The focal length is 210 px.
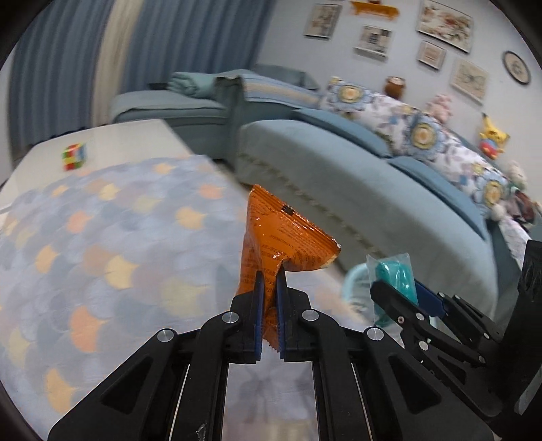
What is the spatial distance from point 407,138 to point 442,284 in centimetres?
88.4

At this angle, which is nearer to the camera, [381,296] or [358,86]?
[381,296]

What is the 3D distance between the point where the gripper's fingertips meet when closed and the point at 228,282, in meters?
0.138

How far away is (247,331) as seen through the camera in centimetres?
7.2

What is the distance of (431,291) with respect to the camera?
0.132 meters

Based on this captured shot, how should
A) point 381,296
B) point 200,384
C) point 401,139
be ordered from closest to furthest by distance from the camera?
point 200,384
point 381,296
point 401,139

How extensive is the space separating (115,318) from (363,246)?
0.803 m

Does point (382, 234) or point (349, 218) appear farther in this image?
point (349, 218)

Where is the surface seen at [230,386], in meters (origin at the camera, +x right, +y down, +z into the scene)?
(-0.039, 0.155, 0.153)

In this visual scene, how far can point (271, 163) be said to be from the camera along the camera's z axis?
1.022m

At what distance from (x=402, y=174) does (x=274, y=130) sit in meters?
0.661

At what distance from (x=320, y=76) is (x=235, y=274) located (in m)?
1.939

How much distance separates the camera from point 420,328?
0.087m

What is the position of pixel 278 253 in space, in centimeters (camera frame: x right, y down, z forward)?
(0.4, 1.6, 12.0)

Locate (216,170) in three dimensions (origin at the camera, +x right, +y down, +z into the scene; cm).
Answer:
(-13.3, -12.9, 47.8)

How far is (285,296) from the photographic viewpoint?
8.9cm

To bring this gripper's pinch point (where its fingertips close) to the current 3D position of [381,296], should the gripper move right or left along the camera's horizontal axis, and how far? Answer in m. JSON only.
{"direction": "right", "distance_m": 0.081}

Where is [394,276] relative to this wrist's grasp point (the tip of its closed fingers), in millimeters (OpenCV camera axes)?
(95, 5, 7)

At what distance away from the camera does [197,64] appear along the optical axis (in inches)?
61.95

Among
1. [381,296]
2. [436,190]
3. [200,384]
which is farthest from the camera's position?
[436,190]

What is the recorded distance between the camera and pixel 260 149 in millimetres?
1047

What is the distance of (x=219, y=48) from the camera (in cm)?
156.7

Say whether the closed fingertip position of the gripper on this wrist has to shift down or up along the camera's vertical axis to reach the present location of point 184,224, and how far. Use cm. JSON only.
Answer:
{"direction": "up", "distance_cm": 3.5}

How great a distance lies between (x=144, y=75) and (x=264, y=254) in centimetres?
218.5

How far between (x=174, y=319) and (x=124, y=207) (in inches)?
8.81

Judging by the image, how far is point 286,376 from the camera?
17.4cm

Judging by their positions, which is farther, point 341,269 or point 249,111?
point 249,111
